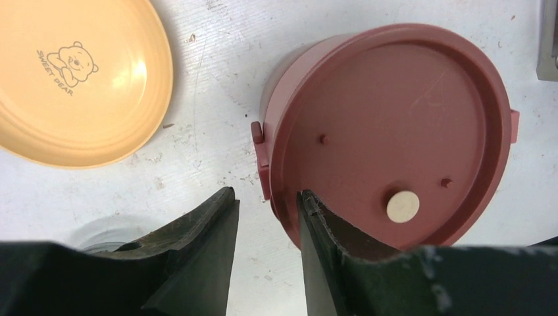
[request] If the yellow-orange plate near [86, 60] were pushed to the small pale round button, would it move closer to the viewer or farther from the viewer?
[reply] closer
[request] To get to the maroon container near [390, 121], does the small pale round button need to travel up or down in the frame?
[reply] up
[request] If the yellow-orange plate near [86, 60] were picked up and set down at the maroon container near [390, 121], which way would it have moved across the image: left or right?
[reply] right
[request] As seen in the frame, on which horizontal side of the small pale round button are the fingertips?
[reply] left
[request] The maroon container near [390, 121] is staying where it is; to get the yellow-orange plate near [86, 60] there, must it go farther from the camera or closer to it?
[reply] closer
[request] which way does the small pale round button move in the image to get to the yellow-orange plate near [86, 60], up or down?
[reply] up
